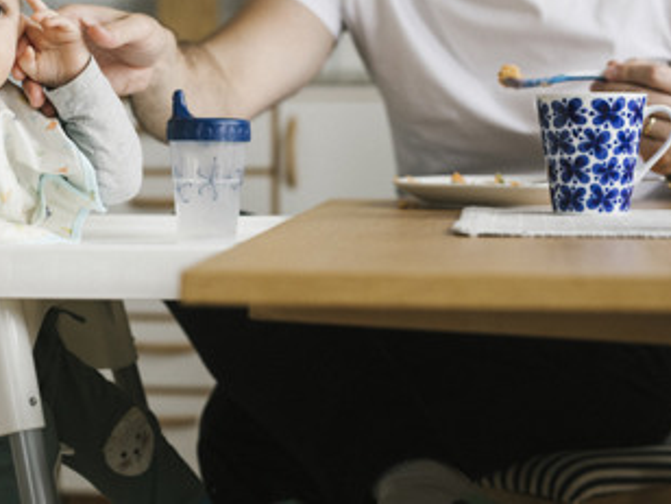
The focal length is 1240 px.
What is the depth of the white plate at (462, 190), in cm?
111.7
